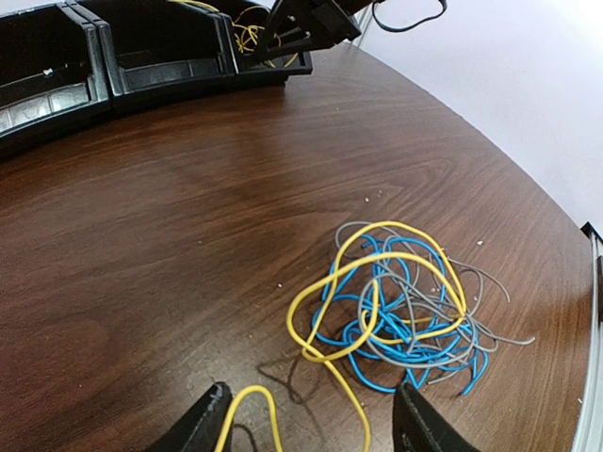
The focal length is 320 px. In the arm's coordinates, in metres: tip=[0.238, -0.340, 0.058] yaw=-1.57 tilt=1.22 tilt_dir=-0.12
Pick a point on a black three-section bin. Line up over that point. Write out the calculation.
Black three-section bin: pixel (85, 61)
Going straight down, the gripper lands at: (278, 423)
Offset right in the image ~ -0.184 m
Offset up in the image ~ 0.180 m
Image right, in the arm's axes = (cos(yaw), sin(yaw)) = (cos(-1.57), sin(-1.57)) = (0.001, -1.000)
Image up, in the arm's axes = (-sin(yaw), cos(yaw)) = (1.000, 0.001)
Move = offset right * image right + offset up * image up = -0.184 * (0.001, -1.000) + 0.180 * (1.000, 0.001) = (0.180, 0.184) m
Target = tip + move = (0.238, -0.340) + (0.180, 0.184) = (0.418, -0.156) m
Distance to move = sqrt(0.180**2 + 0.184**2) = 0.257 m
Lined up before moving (within 0.02 m)? 0.257 >= 0.02, so no
